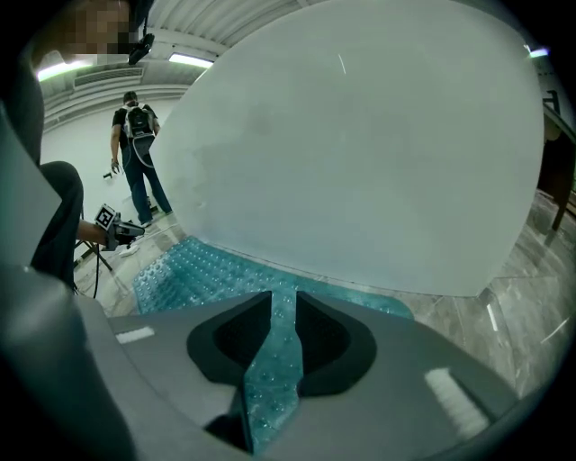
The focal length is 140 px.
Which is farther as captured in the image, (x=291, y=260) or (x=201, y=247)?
(x=201, y=247)

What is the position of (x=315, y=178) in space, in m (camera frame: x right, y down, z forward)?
(0.050, -0.083, 0.224)

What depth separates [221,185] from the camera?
34.5 cm

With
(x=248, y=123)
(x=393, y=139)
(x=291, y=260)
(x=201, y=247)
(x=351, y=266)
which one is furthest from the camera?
(x=201, y=247)

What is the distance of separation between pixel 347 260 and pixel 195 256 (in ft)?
1.875

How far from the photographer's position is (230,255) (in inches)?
18.93

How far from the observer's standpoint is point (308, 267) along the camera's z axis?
347mm

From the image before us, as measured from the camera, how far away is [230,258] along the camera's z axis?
462 millimetres

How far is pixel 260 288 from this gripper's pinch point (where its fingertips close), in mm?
262

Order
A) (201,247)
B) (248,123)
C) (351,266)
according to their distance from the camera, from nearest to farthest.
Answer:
1. (248,123)
2. (351,266)
3. (201,247)

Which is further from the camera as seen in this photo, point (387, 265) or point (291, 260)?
point (291, 260)

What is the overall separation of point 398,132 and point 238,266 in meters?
0.493

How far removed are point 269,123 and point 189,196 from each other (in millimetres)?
450

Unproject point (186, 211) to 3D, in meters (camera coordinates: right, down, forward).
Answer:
(-0.463, -0.073, 0.552)

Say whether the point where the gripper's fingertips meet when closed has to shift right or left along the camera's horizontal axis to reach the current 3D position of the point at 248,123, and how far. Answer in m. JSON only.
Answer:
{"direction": "left", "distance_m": 0.064}

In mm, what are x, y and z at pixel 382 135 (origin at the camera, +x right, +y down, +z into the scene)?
(133, -126, 143)

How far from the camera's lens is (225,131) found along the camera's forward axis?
0.248 meters

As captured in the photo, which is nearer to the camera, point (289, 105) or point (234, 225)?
point (289, 105)

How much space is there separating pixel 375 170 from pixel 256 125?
0.715 feet

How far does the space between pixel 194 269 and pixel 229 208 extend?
281 millimetres

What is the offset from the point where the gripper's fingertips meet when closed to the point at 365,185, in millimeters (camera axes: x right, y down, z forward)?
(131, -118, 83)

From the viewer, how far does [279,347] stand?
21.0 cm

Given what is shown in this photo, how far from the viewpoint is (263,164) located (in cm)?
25.5

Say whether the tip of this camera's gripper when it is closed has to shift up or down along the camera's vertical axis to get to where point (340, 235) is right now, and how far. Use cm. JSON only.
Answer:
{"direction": "up", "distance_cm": 3.6}

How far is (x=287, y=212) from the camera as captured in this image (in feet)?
0.950

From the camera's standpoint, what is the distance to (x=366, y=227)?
224 mm

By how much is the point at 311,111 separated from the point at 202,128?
284mm
